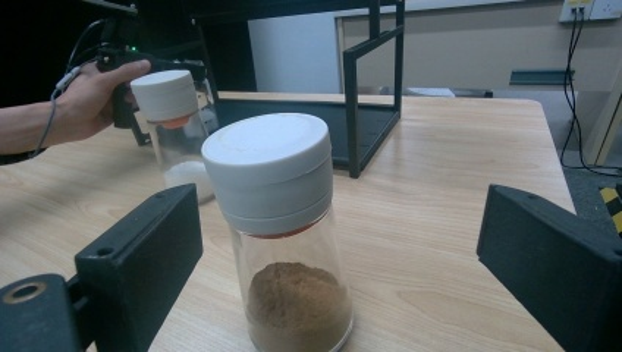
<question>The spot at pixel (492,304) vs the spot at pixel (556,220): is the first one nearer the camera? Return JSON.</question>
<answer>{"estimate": false}</answer>
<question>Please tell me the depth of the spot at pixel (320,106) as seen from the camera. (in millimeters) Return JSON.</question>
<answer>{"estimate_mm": 590}</answer>
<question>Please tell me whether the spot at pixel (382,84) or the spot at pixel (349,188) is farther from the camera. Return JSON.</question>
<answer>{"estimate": "spot at pixel (382,84)"}</answer>
